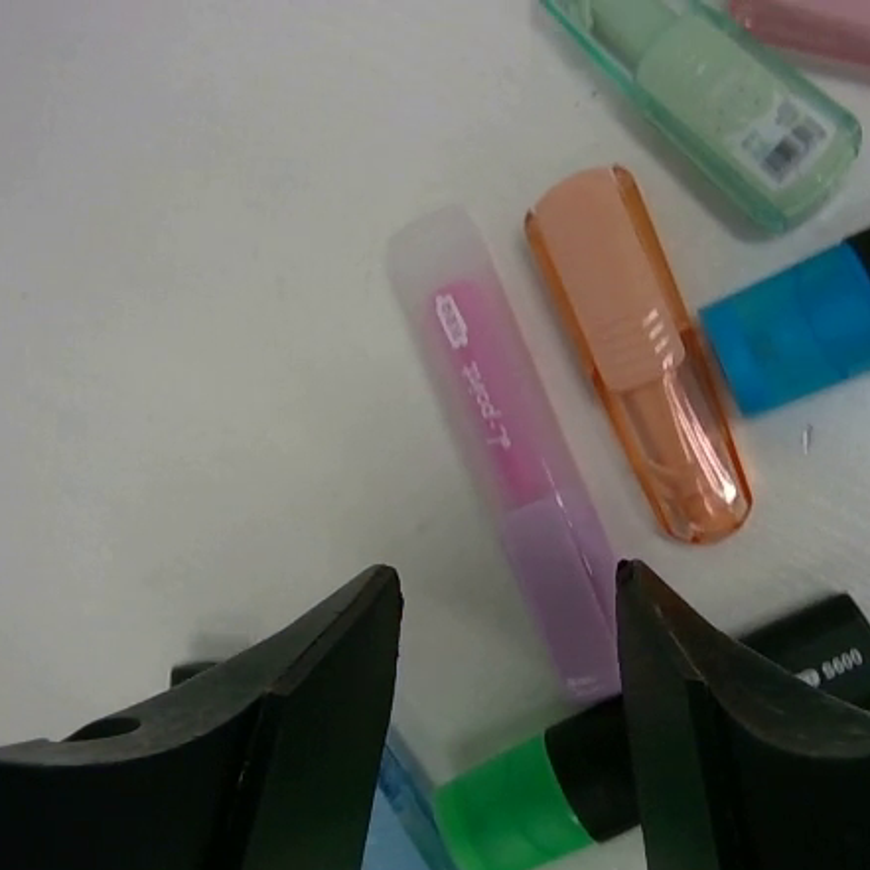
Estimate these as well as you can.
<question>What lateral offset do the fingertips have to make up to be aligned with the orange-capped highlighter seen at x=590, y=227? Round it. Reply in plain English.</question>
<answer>The left-right offset of the orange-capped highlighter seen at x=590, y=227 with respect to the end effector is 2cm right.</answer>
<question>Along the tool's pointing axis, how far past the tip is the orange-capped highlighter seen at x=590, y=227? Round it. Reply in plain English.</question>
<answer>Looking down the gripper's axis, the fingertips are behind the orange-capped highlighter seen at x=590, y=227 by 7cm.</answer>
